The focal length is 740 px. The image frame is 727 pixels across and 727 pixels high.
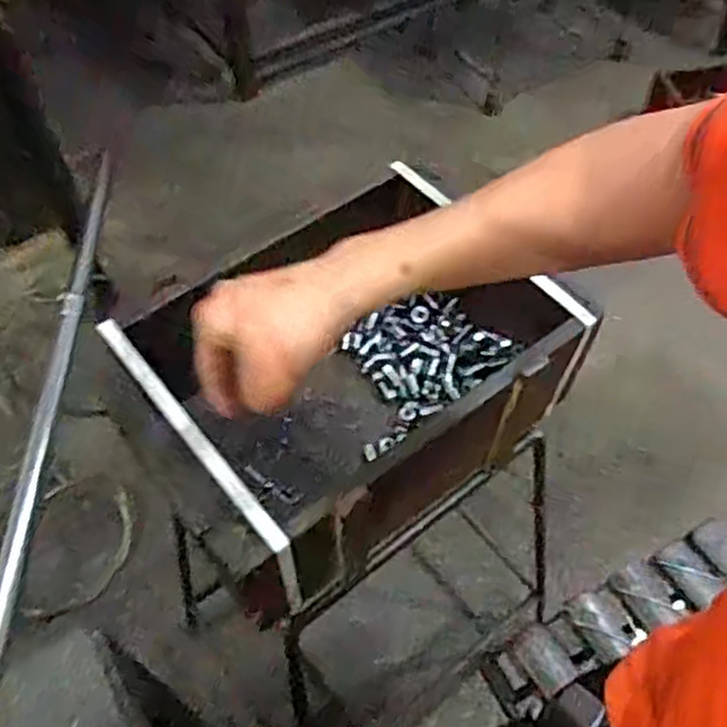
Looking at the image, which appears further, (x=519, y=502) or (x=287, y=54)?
(x=287, y=54)

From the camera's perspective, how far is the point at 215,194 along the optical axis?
180.6cm

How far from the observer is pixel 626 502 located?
1342mm

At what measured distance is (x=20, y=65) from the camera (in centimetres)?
149.6

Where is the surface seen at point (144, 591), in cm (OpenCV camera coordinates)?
(-36.6, 38.1, 122.9)

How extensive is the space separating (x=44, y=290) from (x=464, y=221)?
4.681ft

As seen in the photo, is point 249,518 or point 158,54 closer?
point 249,518

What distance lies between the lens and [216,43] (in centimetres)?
207.3

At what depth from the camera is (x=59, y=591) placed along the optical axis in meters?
1.259

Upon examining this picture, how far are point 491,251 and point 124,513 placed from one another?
110.2 centimetres

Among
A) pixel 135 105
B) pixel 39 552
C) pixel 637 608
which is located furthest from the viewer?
pixel 135 105

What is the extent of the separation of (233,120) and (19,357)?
746 millimetres

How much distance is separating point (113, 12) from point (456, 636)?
1.879 m

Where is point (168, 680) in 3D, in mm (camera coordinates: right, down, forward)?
(-289, 468, 1087)

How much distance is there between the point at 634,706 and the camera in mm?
437

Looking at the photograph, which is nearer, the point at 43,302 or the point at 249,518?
the point at 249,518

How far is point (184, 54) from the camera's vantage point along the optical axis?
6.985 ft

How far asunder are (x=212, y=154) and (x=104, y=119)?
26.0 centimetres

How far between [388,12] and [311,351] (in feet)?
6.834

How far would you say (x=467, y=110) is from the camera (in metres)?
1.966

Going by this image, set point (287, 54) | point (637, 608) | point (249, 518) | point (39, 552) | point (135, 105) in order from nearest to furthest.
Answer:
point (249, 518), point (637, 608), point (39, 552), point (135, 105), point (287, 54)

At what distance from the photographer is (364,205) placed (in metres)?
0.651

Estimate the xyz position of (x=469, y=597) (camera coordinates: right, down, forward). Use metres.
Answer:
(0.176, 0.387, 1.219)
